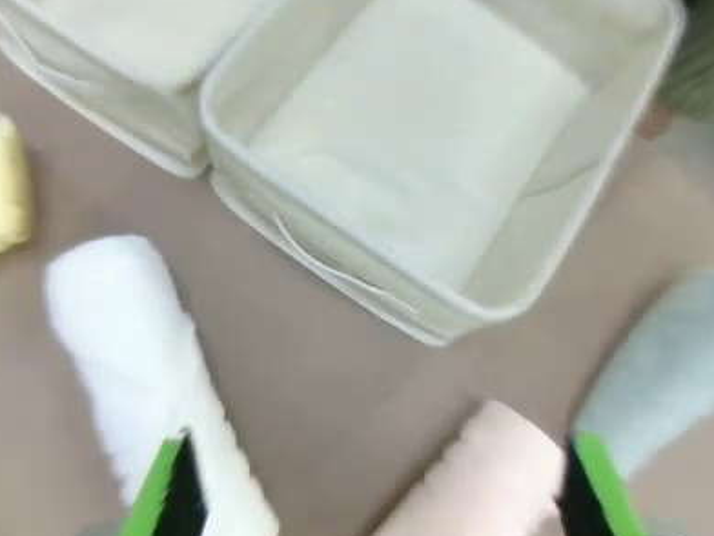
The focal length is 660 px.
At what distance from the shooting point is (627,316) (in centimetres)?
51.7

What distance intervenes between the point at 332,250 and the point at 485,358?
168mm

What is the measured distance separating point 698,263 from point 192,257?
1.407 ft

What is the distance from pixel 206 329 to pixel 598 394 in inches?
11.70

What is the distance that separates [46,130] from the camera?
18.26 inches

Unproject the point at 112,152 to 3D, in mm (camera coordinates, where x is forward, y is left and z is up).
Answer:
(469, 184, 87)

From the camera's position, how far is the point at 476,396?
485 millimetres

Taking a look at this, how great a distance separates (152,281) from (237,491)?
0.138 metres

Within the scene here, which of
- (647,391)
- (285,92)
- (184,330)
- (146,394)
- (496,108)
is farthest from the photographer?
(496,108)

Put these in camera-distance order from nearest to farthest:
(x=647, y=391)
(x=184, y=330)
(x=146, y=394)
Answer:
(x=146, y=394) < (x=184, y=330) < (x=647, y=391)

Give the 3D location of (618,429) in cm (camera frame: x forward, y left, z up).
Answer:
(45.4, -19.3, -11.9)

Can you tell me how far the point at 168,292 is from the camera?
1.336 ft

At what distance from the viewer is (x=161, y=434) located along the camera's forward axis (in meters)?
0.373

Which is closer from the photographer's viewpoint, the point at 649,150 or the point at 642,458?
the point at 642,458

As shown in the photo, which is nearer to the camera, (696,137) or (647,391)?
(647,391)

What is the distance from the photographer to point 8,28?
38.7cm

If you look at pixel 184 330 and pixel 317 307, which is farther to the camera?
pixel 317 307

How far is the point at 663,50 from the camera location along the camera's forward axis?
0.397 m

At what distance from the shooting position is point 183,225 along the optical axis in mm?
470

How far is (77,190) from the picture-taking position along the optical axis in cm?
46.1

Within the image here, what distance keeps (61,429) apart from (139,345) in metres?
0.120

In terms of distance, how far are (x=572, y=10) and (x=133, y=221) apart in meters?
0.374

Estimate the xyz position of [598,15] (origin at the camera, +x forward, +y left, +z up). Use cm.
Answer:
(46.4, -18.6, 19.5)
